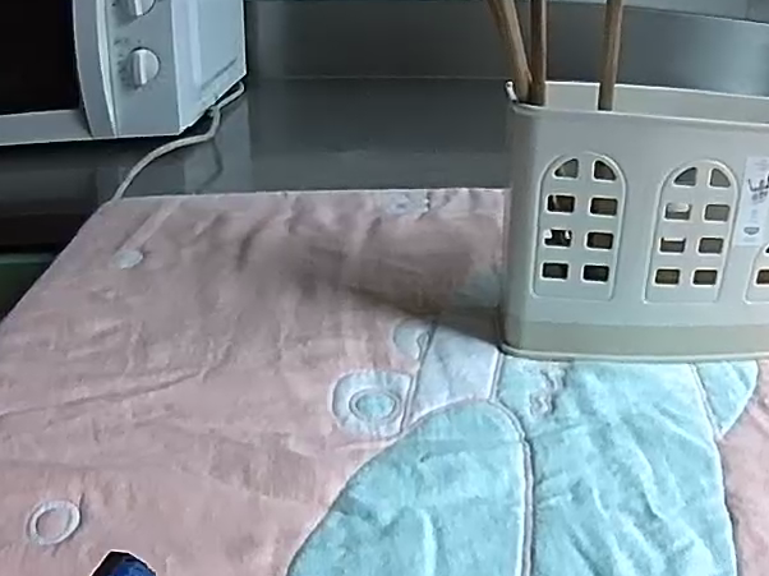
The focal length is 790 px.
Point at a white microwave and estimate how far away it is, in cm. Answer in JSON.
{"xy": [104, 33], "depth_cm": 73.0}
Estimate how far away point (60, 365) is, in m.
0.415
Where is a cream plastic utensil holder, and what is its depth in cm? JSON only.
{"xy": [664, 224], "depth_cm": 40.9}
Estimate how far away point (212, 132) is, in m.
0.841
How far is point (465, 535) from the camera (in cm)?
32.6
